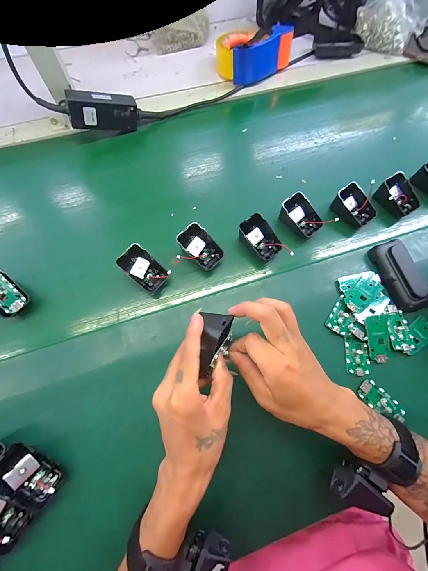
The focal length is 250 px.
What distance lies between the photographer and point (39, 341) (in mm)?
375

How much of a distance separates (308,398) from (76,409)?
0.274m

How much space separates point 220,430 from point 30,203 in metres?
0.486

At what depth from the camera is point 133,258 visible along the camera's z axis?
0.362 metres

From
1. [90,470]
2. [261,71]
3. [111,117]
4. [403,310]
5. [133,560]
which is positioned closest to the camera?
[133,560]

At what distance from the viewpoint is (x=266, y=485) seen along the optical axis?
0.296 m

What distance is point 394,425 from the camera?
0.866 feet

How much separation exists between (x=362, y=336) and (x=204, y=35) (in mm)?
739

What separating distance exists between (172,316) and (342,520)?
0.376m

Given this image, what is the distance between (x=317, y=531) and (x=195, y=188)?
1.877ft

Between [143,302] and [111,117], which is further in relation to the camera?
[111,117]

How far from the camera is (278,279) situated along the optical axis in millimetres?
379

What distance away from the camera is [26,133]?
482 mm

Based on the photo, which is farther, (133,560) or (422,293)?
(422,293)

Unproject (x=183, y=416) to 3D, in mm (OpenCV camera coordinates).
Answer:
(-27, 114, 216)

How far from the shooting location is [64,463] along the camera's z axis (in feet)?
0.947

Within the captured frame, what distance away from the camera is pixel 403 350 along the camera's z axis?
0.342 meters

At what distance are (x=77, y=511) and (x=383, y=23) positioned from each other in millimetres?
1035

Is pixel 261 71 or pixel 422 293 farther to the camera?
pixel 261 71

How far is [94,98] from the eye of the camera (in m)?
0.427

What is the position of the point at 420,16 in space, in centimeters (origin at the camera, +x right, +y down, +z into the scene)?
(43.6, -56.6, 52.4)

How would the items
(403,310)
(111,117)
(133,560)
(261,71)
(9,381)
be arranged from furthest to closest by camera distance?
(261,71) > (111,117) > (403,310) > (9,381) > (133,560)

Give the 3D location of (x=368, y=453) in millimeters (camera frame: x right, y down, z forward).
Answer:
(152, 166, 245)
